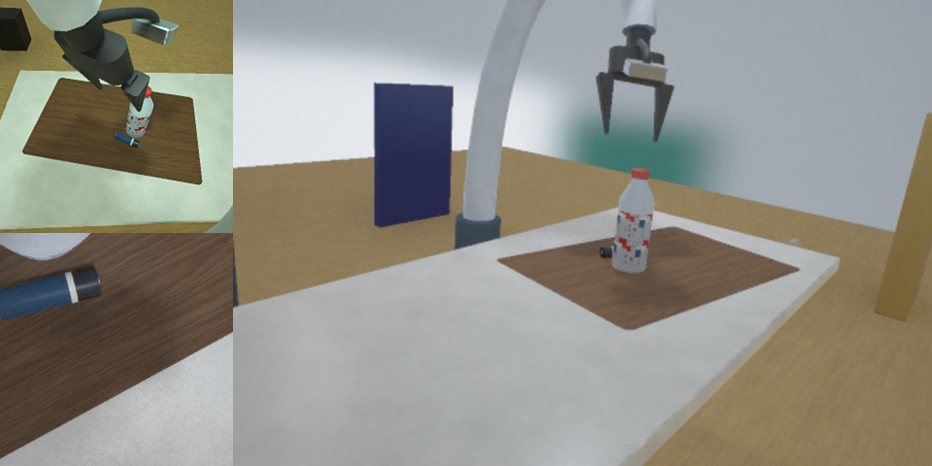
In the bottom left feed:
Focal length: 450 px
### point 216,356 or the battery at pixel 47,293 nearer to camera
That would be the battery at pixel 47,293.

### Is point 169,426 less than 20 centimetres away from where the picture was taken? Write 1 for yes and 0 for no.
0

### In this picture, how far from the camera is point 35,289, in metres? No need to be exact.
Close to 0.29 metres.

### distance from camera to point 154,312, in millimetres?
It's roughly 327 millimetres from the lens.

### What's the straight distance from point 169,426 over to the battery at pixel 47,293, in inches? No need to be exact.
That's roughly 5 inches.

